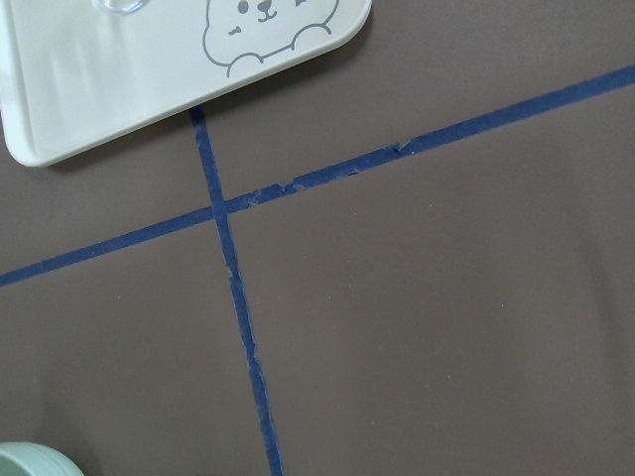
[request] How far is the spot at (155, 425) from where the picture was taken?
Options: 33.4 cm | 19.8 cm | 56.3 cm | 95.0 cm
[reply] 33.4 cm
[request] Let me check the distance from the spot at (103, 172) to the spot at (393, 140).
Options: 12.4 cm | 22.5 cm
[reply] 22.5 cm
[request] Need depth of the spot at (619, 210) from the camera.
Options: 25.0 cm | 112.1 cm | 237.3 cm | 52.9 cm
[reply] 25.0 cm
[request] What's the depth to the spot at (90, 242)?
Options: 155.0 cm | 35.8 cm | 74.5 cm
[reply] 35.8 cm
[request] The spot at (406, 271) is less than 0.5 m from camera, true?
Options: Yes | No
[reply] Yes
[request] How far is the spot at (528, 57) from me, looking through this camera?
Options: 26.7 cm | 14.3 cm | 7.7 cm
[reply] 26.7 cm
